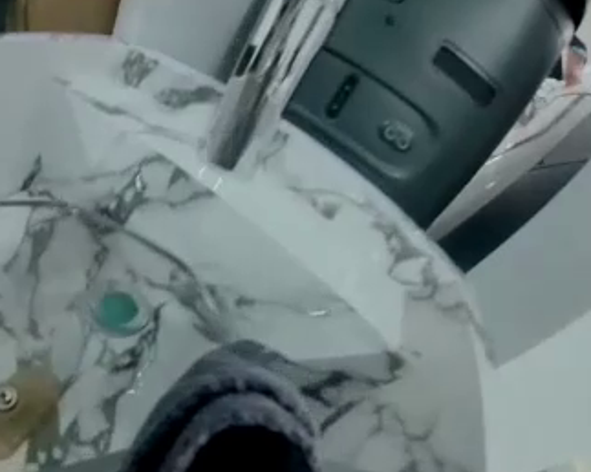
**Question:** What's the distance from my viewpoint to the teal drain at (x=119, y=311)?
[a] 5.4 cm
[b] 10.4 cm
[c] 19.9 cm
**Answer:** [c] 19.9 cm

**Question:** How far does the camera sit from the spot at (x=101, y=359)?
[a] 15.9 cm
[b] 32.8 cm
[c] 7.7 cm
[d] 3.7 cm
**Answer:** [a] 15.9 cm

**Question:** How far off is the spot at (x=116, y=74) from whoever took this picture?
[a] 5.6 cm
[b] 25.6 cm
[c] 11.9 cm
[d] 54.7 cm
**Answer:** [b] 25.6 cm

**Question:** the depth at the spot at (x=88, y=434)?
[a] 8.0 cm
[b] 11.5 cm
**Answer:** [b] 11.5 cm

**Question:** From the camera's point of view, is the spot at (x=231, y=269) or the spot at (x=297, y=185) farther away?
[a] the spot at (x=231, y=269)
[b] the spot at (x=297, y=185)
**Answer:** [b] the spot at (x=297, y=185)

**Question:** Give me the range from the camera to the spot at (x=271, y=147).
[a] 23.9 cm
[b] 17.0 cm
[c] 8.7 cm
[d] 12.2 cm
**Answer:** [a] 23.9 cm

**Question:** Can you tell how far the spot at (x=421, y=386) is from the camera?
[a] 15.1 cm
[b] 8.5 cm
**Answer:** [a] 15.1 cm

